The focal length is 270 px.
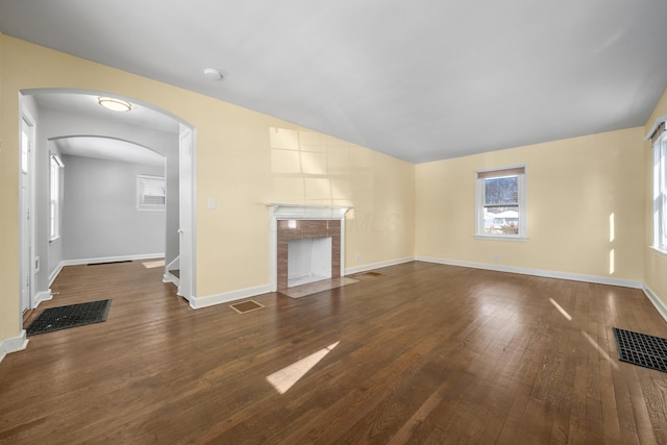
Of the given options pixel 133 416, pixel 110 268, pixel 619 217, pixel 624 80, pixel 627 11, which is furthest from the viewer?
pixel 110 268

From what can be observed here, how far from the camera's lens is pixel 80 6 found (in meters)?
1.92

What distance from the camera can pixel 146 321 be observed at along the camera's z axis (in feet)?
9.45

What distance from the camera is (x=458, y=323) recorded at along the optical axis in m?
2.80

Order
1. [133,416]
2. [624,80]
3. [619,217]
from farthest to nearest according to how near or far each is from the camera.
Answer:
[619,217], [624,80], [133,416]

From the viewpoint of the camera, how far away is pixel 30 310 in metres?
3.17

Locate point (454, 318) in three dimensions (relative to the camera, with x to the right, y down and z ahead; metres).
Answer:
(1.33, 1.05, 2.94)

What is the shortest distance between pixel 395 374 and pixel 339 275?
10.3 ft

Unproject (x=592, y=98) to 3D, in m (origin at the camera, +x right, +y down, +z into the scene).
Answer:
(3.15, -1.51, 3.28)

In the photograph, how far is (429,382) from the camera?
5.91ft

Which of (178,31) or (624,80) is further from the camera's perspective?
(624,80)

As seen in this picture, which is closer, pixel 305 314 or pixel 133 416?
pixel 133 416

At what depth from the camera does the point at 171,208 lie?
471cm

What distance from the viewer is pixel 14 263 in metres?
2.21

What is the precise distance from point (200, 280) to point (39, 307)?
6.47ft

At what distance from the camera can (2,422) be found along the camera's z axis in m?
1.43

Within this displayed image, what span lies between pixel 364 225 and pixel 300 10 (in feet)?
13.6

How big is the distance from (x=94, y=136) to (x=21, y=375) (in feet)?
11.3

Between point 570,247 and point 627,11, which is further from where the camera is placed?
point 570,247

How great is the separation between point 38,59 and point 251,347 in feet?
10.2

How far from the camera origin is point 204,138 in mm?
3355

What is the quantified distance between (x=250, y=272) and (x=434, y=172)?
509 centimetres

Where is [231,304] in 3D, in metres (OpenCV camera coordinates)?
(-1.28, 1.04, 3.40)
